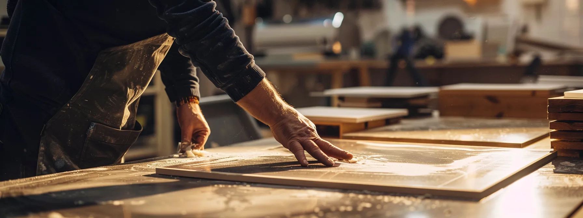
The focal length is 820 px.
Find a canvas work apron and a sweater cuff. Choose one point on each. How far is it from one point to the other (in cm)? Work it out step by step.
Canvas work apron: pixel (102, 109), depth ≈ 212.3 cm
Sweater cuff: pixel (244, 82), depth ≈ 191.8 cm
Gap in the image plane ≈ 38.6 cm
Depth gap = 212.3 - 191.8 = 20.5 cm
Distance = sqrt(gap in the image plane^2 + depth gap^2) = sqrt(38.6^2 + 20.5^2) = 43.7 cm
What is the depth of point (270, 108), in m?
1.956
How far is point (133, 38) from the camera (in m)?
2.123
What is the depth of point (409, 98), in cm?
314.1
